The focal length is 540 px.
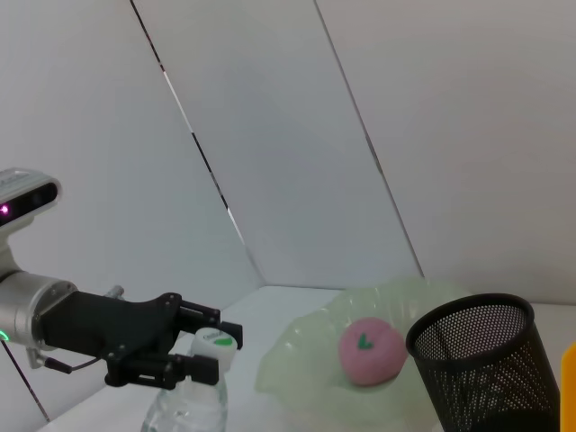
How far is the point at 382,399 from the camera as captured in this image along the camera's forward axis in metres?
0.492

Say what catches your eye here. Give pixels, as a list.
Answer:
- white cap (216, 343)

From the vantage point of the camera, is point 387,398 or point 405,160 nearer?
point 387,398

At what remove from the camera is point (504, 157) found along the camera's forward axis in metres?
0.516

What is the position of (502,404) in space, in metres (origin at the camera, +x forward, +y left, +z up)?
(0.322, -0.122, -0.110)

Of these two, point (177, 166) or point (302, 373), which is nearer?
point (302, 373)

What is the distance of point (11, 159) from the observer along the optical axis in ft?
2.615

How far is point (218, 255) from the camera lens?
96.3 centimetres

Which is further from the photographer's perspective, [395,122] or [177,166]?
[177,166]

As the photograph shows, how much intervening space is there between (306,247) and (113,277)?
311mm

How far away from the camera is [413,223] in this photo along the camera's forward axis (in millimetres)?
644

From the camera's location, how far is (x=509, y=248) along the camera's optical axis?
1.830 ft

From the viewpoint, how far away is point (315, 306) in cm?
79.8

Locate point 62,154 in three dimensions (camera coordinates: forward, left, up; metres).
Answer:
(0.834, 0.351, 0.095)

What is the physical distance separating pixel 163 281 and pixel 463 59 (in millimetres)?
609

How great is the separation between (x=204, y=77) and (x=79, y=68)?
19.6 centimetres

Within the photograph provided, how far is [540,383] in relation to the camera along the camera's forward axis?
32.7cm

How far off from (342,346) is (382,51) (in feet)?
0.991
